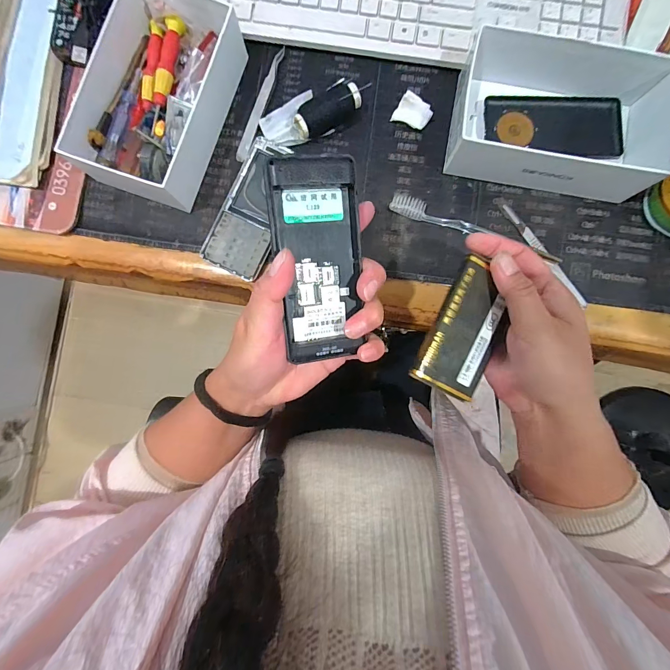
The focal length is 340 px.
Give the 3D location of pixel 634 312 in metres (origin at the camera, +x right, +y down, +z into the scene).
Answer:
(0.290, -0.022, 0.330)

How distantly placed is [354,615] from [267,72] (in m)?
0.437

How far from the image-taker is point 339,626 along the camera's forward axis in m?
0.169

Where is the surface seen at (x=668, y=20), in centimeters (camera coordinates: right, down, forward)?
(29.6, -27.9, 30.2)

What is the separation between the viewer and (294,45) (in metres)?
0.331

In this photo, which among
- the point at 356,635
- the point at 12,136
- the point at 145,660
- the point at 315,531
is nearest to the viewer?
the point at 145,660

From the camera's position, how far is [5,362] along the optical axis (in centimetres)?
93.5

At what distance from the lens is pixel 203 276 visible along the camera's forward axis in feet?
1.101

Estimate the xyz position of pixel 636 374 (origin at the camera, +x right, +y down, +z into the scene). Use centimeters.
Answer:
(90.9, 12.0, 102.8)

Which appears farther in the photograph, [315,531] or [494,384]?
[494,384]

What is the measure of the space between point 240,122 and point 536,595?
425 millimetres

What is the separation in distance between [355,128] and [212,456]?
1.075ft

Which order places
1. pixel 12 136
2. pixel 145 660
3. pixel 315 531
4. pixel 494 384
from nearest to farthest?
pixel 145 660
pixel 315 531
pixel 494 384
pixel 12 136

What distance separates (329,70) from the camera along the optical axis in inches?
13.18

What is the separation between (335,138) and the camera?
1.094ft

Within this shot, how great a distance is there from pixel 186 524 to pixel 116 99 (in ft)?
1.195

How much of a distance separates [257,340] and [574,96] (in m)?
0.377

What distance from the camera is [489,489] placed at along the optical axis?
236 mm

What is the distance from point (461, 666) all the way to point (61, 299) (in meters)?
1.313

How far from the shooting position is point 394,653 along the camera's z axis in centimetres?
16.7

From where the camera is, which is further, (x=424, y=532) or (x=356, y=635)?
(x=424, y=532)

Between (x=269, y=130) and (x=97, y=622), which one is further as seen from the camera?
(x=269, y=130)

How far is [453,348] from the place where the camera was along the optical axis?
9.73 inches
